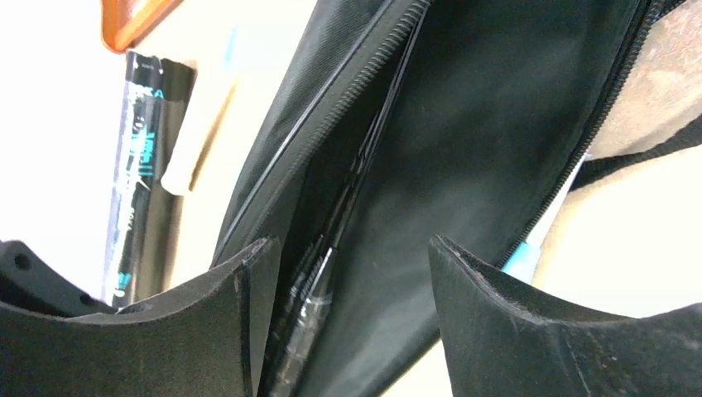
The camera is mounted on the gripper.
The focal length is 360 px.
Prompt: Checking alignment with the black strap at x=685, y=140: does the arm go left or right?
A: right
B: left
Response: A

Prompt: How far forward, along the gripper's axis, is the black strap at x=685, y=140 from the tips of the jaws?
A: 36 millimetres
B: 18 millimetres
C: 9 millimetres
Response: A

